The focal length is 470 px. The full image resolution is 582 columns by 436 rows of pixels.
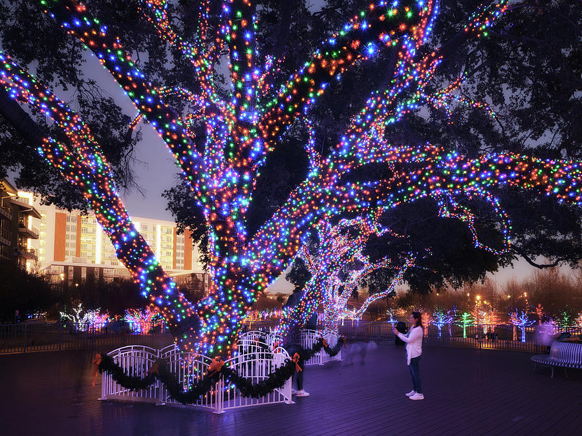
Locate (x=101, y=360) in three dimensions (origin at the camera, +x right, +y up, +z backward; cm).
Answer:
(-366, -275, -902)

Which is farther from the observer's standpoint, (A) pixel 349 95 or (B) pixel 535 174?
(A) pixel 349 95

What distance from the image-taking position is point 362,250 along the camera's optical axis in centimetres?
2055

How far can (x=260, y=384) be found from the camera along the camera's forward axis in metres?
8.28

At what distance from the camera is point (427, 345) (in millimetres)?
24344

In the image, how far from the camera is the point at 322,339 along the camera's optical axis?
13891 millimetres

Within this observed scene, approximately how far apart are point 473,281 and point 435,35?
2000 centimetres

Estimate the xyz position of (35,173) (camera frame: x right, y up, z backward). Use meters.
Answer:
(-7.19, 1.25, -13.15)

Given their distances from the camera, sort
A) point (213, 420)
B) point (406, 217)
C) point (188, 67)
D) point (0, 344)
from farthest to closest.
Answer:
point (0, 344)
point (406, 217)
point (188, 67)
point (213, 420)

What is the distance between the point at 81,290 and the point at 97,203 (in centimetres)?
4140

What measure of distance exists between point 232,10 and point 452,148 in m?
8.07

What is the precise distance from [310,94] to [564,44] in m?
8.33

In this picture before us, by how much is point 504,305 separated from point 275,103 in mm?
67837

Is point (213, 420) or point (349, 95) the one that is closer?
point (213, 420)

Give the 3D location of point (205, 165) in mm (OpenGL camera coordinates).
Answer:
(-1563, 975, -8602)

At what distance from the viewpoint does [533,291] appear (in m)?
63.8

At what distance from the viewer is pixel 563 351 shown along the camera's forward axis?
39.1 feet

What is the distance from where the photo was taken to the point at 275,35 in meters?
11.6

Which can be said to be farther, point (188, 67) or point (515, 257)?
point (515, 257)

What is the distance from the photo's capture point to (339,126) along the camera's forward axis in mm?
13227

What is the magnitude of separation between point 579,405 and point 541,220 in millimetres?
10428

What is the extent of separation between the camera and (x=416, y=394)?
9117 millimetres

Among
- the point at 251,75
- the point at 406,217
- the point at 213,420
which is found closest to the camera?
the point at 213,420
